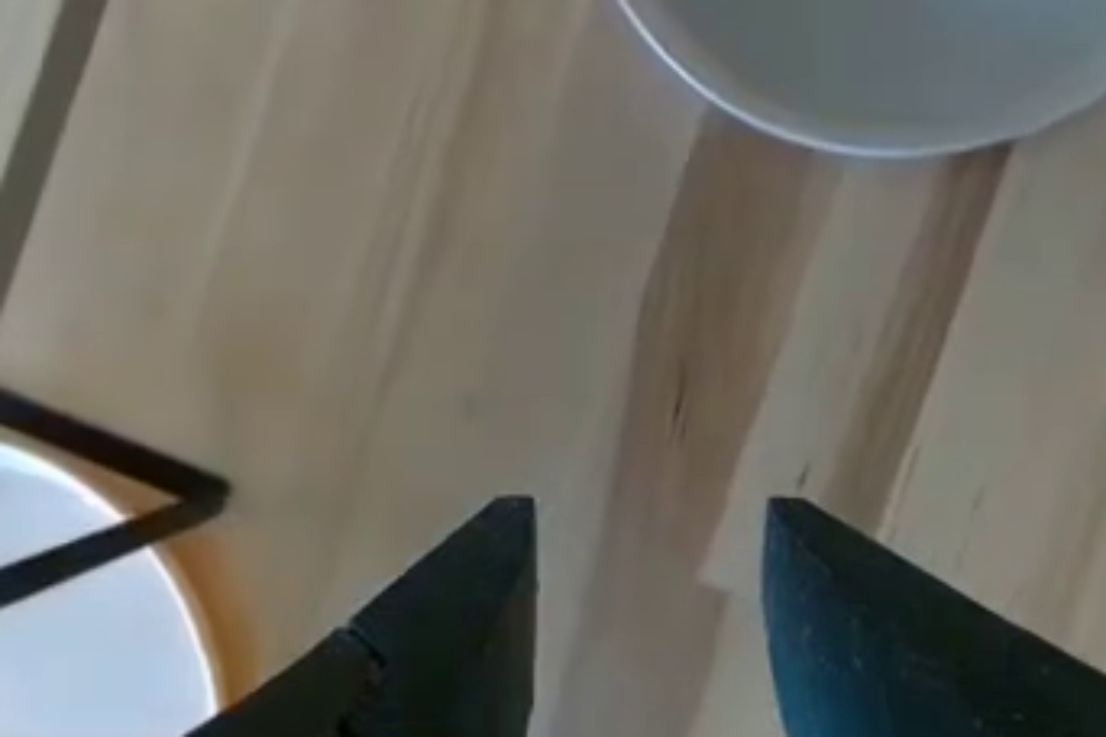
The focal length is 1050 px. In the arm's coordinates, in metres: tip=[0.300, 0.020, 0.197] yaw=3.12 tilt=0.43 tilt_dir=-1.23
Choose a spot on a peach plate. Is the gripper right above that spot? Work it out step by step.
Peach plate: at (56, 619)
Where the gripper would land: (716, 463)
Offset right in the image ≈ -0.217 m
Offset up in the image ≈ -0.053 m
Image right, in the arm's axes = (cos(yaw), sin(yaw)) = (cos(3.12), sin(3.12)) = (-1.000, 0.022)
Image up, in the arm's axes = (-sin(yaw), cos(yaw)) = (-0.022, -1.000)
Move = offset right × image right + offset up × image up = -0.217 × (-1.000, 0.022) + (-0.053) × (-0.022, -1.000) = (0.218, 0.048) m
Target = tip + move = (0.300, 0.020) + (0.218, 0.048) = (0.518, 0.068) m
Distance to move = √(0.218² + 0.048²) = 0.223 m
Lined up (within 0.02 m)? 0.223 ≥ 0.02, so no
